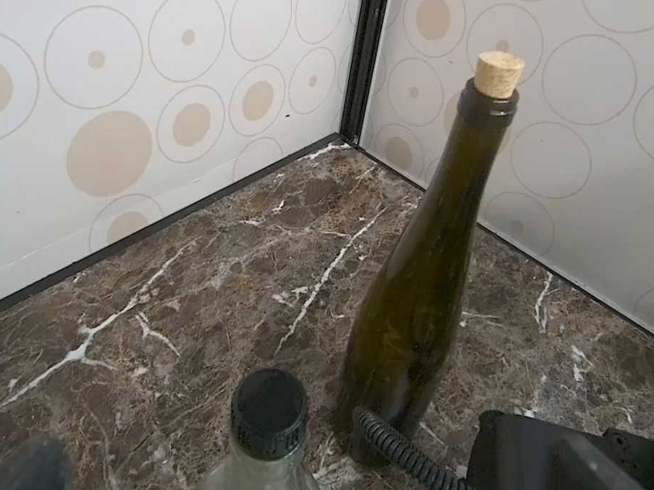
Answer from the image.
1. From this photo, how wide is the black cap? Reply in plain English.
About 2.7 cm across.
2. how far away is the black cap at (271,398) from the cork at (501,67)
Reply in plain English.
It's about 17.9 cm.
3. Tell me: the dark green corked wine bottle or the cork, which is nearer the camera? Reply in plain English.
The cork is closer to the camera.
